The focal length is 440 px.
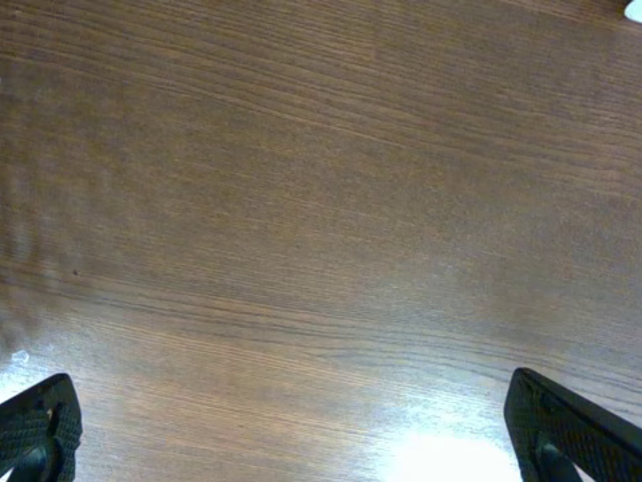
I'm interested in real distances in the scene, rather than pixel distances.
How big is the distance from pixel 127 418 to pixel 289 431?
0.437ft

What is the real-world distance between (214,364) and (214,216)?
119 millimetres

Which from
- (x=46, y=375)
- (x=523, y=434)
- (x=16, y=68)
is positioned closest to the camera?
(x=523, y=434)

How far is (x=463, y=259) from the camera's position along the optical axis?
13.15 inches

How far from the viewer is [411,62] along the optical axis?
30.3cm

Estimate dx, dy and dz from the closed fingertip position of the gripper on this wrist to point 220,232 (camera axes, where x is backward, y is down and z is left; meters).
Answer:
(-0.223, -0.040, 0.068)

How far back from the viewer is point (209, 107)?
0.300 meters

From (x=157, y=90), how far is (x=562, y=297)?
13.36 inches

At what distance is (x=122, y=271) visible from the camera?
0.319 meters

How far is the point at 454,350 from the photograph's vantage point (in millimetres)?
349

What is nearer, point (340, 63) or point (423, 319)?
point (340, 63)

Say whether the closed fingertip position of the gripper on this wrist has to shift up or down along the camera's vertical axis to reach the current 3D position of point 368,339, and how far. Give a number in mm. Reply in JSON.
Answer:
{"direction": "down", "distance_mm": 43}

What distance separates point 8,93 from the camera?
28.9 centimetres

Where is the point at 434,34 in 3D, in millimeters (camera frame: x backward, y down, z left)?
(-300, -141, -77)

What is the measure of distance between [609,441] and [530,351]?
31.4 cm

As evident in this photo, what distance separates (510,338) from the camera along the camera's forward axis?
1.148ft

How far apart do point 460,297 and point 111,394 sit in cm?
28.7

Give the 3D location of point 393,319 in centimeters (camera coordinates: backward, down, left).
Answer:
(-34.0, 6.1, -5.6)

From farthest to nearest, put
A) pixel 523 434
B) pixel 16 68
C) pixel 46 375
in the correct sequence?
pixel 46 375
pixel 16 68
pixel 523 434

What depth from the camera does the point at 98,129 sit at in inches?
11.73

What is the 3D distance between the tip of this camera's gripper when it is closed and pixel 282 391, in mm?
268

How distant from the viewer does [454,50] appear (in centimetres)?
30.3

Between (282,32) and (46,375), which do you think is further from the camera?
(46,375)

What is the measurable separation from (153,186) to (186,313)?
3.91 inches

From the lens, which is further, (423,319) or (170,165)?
(423,319)

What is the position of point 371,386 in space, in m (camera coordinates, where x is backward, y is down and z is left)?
(-0.351, 0.117, -0.040)

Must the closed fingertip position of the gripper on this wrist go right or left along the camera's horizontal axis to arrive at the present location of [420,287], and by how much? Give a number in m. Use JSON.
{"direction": "right", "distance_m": 0.082}
